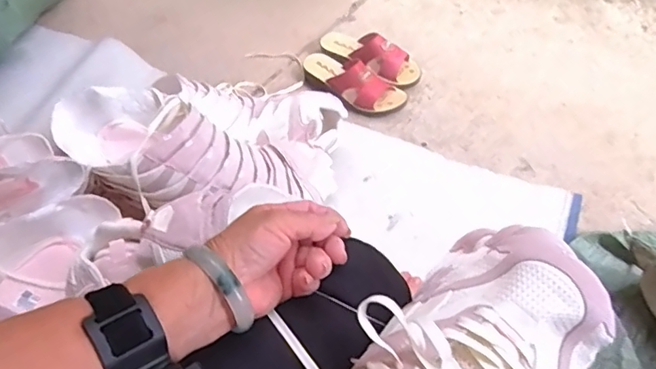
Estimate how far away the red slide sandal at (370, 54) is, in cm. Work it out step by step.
Opposite edges: (322, 36), (420, 77)
True span ≈ 22.4 cm
Apparent span = √((420 − 322)² + (77 − 36)²) = 106 px
Focal length ≈ 520 px
Distance = focal length × true span / apparent span = 520 × 22.4 / 106 = 109.9 cm
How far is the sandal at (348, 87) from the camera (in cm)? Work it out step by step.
Opposite edges: (306, 56), (401, 107)
True span ≈ 21.7 cm
Apparent span = √((401 − 306)² + (107 − 56)²) = 108 px
Distance = focal length × true span / apparent span = 520 × 21.7 / 108 = 104.5 cm
